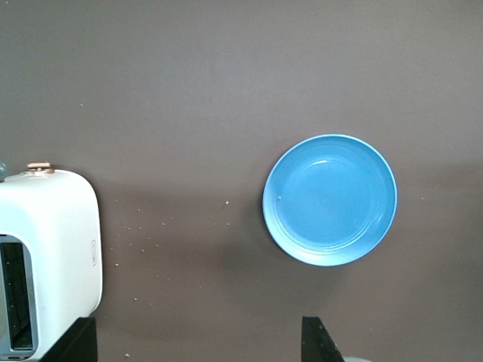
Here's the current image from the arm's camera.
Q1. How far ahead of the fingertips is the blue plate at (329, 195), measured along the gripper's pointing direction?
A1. 37.0 cm

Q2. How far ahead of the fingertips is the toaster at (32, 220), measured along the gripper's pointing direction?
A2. 20.6 cm

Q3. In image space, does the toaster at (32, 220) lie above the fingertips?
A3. yes

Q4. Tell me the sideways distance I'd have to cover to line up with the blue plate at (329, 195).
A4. right: 17.4 cm

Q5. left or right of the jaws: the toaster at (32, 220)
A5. left

